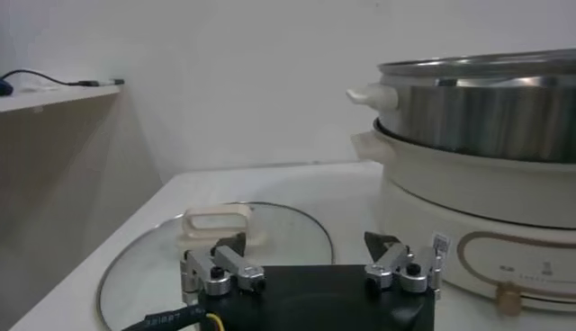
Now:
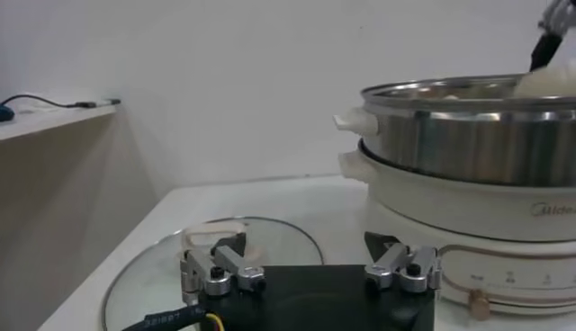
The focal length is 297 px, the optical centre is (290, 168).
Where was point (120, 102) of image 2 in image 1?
[123, 82]
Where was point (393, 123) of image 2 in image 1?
[414, 95]
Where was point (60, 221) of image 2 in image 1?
[64, 205]
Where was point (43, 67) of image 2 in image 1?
[46, 45]
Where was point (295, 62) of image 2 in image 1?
[306, 42]
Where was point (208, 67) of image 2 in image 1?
[215, 46]
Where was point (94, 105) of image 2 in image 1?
[97, 84]
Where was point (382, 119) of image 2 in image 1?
[403, 91]
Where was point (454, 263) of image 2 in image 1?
[481, 253]
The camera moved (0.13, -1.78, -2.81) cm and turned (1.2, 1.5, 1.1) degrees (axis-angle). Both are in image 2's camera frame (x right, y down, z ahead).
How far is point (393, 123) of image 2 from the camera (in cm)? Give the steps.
Same point in image 1: (414, 95)
Lens distortion: small
With the camera's turn undone = (414, 95) rotated by (-1.2, -1.5, -1.1) degrees = (403, 100)
Disparity in y = 100 - 123 = -23 px
Pixels from centre = 100 - 168 = -68 px
Depth = (focal length * move down - pixels from centre * move ahead) / disparity = (297 * (-1.78) - (-68) * (-2.81)) / (-23) = (-528.66 - 191.08) / (-23) = -719.74 / (-23) = 31.3 cm
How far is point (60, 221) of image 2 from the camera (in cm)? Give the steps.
Same point in image 1: (64, 205)
Lens distortion: small
With the camera's turn undone = (64, 205) rotated by (-1.2, -1.5, -1.1) degrees = (52, 217)
Disparity in x = 52 - 60 = -8 px, too small to triangulate
Estimated depth ≈ 75.6 cm
